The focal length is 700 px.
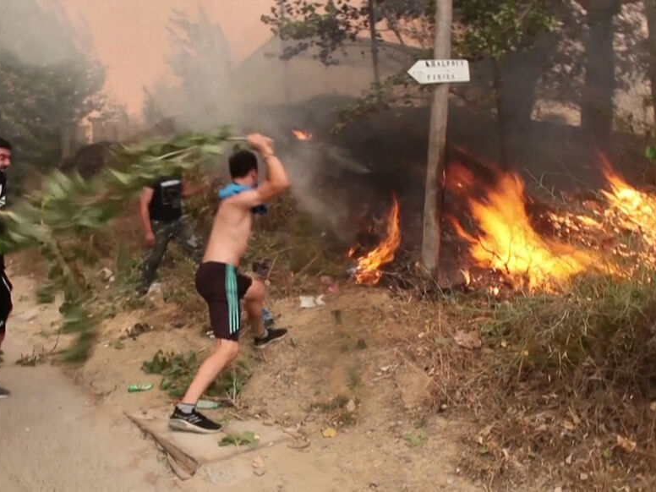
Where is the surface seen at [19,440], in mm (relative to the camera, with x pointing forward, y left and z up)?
(4282, 1901, -1199)

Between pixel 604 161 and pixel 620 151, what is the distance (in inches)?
7.6

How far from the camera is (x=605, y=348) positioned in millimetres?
4120

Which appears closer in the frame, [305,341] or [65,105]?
[305,341]

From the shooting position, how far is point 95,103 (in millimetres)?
9608

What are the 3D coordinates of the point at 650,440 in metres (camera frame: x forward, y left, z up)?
(3.77, -1.72, -1.04)

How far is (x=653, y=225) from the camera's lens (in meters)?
4.99

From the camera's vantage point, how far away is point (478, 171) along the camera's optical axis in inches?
313

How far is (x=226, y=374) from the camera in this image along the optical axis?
197 inches

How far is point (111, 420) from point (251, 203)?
1714 mm

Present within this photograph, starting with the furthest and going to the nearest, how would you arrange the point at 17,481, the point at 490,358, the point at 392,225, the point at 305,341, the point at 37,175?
the point at 37,175 > the point at 392,225 > the point at 305,341 > the point at 490,358 > the point at 17,481

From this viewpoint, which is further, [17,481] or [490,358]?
[490,358]

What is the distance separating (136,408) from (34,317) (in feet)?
8.95

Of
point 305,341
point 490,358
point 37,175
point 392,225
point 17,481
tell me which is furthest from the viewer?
point 37,175

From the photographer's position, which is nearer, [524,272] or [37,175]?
[524,272]

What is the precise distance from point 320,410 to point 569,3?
555cm

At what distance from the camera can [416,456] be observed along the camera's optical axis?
405cm

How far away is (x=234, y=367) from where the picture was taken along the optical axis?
5108 mm

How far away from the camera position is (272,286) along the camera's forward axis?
6674 mm

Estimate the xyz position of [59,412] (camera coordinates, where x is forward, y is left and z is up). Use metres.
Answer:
(4.76, 1.83, -1.13)

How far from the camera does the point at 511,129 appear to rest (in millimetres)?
8492

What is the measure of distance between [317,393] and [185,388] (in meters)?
0.95

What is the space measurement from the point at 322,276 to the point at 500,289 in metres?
1.76
